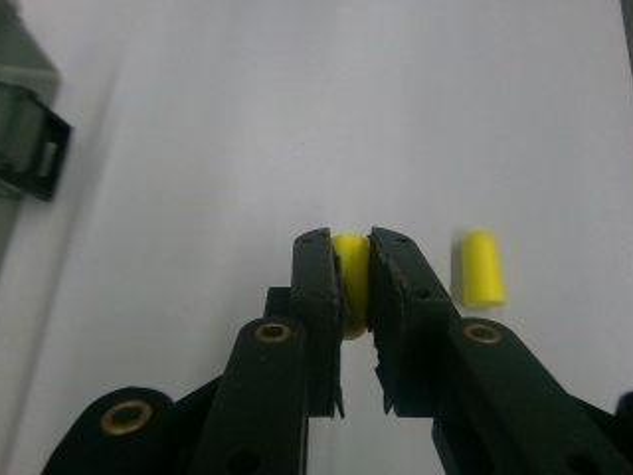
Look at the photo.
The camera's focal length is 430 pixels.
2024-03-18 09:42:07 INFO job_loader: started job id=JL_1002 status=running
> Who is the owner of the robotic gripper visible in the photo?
The photo does not show who owns the gripper, so this cannot be determined.
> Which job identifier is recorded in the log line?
The recorded job identifier is JL_1002.
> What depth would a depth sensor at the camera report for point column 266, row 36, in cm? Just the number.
16.9
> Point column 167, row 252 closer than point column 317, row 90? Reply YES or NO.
YES
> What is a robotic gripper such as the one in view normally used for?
Grasping and moving objects
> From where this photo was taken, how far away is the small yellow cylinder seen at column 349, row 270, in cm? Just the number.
9.5
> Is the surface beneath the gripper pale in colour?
Yes, it is pale.
